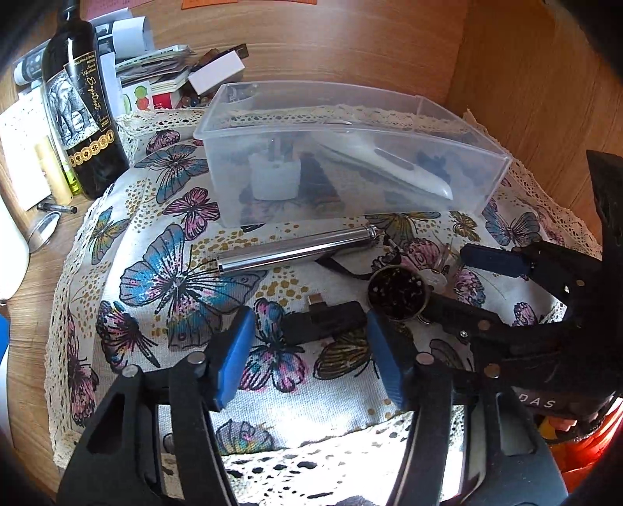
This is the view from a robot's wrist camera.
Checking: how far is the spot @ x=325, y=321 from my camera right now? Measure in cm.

Its depth is about 12.0 centimeters.

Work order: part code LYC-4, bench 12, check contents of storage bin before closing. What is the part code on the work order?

LYC-4

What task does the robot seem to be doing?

Picking up or sorting small items on a table

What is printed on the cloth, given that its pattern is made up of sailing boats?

The cloth is printed with butterflies, not sailing boats.

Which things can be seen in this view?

There is a dark bottle, a clear plastic box with white items in it, a silver cylindrical object, a watch-like round object, a printed cloth, some papers and black gripper arms with blue tips.

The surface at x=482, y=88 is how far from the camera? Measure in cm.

Roughly 28.7 centimeters.

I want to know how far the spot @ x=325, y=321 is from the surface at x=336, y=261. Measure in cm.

Approximately 4.3 centimeters.

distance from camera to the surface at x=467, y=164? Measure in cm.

About 15.3 centimeters.

